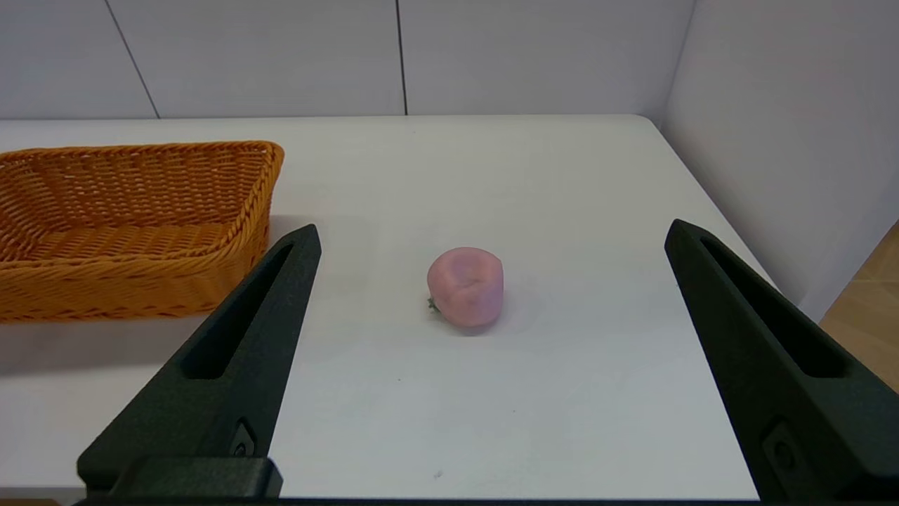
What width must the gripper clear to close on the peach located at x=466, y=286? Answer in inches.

Close to 2.3 in.

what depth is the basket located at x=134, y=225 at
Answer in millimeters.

Maybe 481 mm.

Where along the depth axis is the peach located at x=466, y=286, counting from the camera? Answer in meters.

Maybe 0.344 m.

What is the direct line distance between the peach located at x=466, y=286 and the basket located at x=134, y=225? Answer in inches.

Around 14.9 in.

